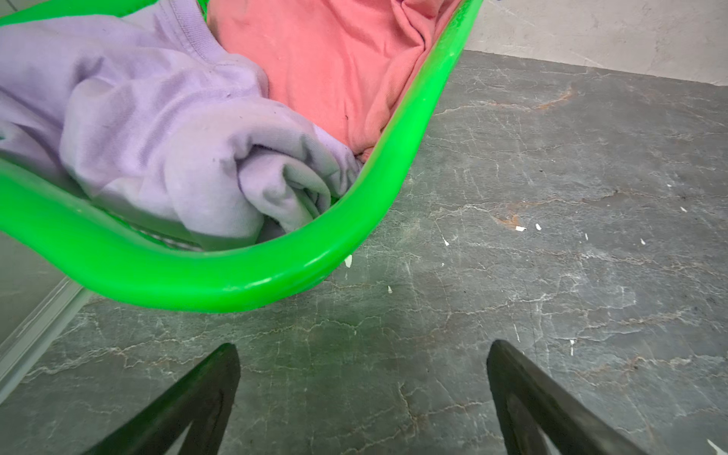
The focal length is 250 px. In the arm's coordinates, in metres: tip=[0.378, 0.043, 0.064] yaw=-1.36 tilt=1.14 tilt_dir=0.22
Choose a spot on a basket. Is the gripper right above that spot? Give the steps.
Basket: pixel (236, 283)
Going straight down, the gripper lands at: (362, 387)
Offset right in the image ~ -0.032 m
Offset up in the image ~ 0.009 m
Image right, in the arm's axes = (cos(yaw), sin(yaw)) = (cos(-1.36), sin(-1.36)) = (0.209, -0.978)
Image up, in the arm's axes = (-sin(yaw), cos(yaw)) = (0.978, 0.209)
Move = offset right * image right + offset up * image up = -0.032 * (0.209, -0.978) + 0.009 * (0.978, 0.209) = (0.002, 0.033) m
New position = tip + move = (0.378, 0.043) + (0.002, 0.033) = (0.380, 0.076) m
Length of the move = sqrt(0.002**2 + 0.033**2) = 0.033 m
Lined up (within 0.02 m)? 0.033 >= 0.02, so no
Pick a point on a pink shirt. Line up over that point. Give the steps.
Pink shirt: pixel (322, 59)
Going straight down, the gripper lands at: (362, 387)
Offset right in the image ~ -0.031 m
Offset up in the image ~ 0.197 m
Image right, in the arm's axes = (cos(yaw), sin(yaw)) = (cos(-1.36), sin(-1.36)) = (0.209, -0.978)
Image up, in the arm's axes = (-sin(yaw), cos(yaw)) = (0.978, 0.209)
Move = offset right * image right + offset up * image up = -0.031 * (0.209, -0.978) + 0.197 * (0.978, 0.209) = (0.186, 0.071) m
New position = tip + move = (0.378, 0.043) + (0.186, 0.071) = (0.564, 0.114) m
Length of the move = sqrt(0.186**2 + 0.071**2) = 0.199 m
Lined up to begin with (within 0.02 m)? 0.199 >= 0.02, so no
